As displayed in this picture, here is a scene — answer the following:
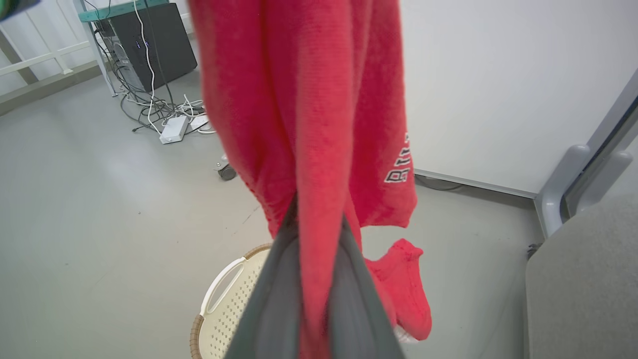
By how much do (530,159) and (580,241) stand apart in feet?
1.065

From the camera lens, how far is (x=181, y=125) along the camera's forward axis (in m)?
1.196

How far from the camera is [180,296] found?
578mm

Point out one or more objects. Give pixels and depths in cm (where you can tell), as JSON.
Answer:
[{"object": "clothing", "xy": [319, 99]}, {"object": "basket", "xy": [225, 303], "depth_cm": 44.0}]

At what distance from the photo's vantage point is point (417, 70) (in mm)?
558

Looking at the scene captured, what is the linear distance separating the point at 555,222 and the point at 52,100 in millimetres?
2994

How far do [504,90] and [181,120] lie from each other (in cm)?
131.7

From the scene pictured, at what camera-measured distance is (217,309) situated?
0.423m

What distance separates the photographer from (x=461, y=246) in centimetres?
61.9

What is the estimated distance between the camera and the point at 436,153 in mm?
672

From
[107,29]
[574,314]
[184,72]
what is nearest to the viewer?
[574,314]

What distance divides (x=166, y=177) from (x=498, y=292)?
1102 millimetres

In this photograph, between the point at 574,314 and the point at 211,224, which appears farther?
the point at 211,224

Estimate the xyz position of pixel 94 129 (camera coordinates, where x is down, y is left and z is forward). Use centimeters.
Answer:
(-27.3, 123.4, 131.2)

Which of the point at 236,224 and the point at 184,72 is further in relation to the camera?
the point at 184,72

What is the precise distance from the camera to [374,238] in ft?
2.152

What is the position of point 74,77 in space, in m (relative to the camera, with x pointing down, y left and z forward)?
(-0.870, 2.080, 1.986)

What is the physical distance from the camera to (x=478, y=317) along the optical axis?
0.493 meters
